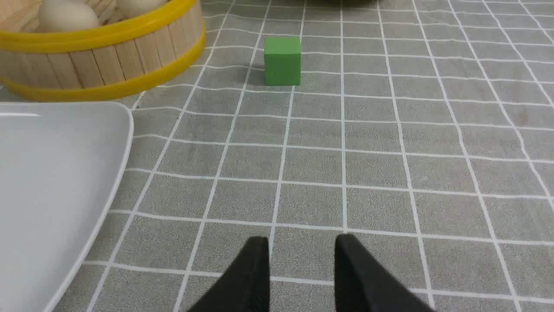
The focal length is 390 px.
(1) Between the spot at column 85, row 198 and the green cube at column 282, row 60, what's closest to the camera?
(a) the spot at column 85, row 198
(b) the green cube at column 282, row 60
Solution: a
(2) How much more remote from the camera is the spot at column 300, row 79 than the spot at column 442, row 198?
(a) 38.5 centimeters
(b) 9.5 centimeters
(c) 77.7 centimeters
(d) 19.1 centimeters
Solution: b
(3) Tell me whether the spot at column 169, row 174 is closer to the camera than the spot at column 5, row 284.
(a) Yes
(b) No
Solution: b
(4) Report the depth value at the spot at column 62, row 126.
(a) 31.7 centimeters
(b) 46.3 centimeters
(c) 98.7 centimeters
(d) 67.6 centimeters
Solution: a
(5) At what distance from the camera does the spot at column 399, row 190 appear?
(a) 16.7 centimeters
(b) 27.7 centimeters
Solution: b
